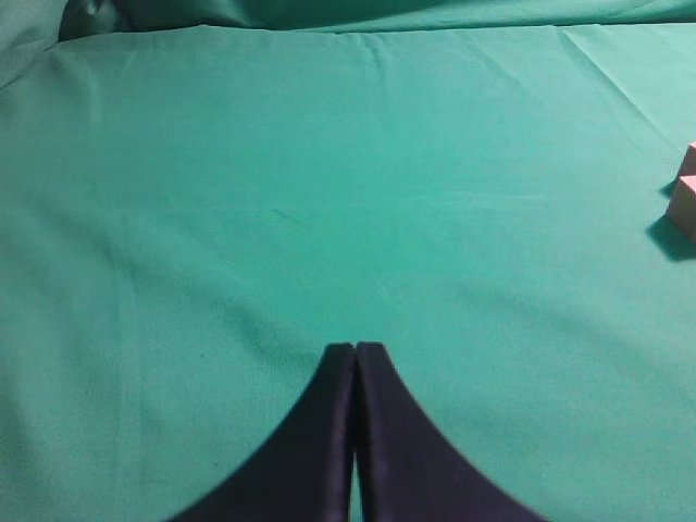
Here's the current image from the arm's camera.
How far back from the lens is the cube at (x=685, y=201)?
34.4 centimetres.
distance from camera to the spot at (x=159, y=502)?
23.5 centimetres.
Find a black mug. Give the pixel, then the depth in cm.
Not in view.
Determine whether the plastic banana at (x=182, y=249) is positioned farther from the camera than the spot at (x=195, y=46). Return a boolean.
Not in the image.
